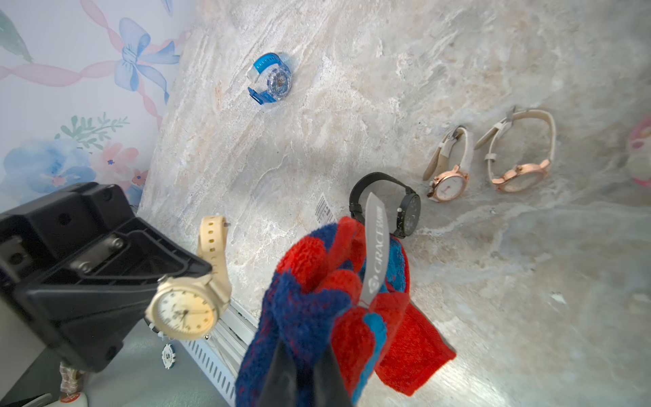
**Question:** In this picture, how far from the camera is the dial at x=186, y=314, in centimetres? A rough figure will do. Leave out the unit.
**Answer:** 12

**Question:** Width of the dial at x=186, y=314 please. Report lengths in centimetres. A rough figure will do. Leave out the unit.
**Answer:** 3

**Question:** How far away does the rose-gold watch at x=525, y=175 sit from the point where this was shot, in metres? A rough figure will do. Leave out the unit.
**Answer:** 0.19

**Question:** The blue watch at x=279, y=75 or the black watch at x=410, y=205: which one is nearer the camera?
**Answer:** black watch

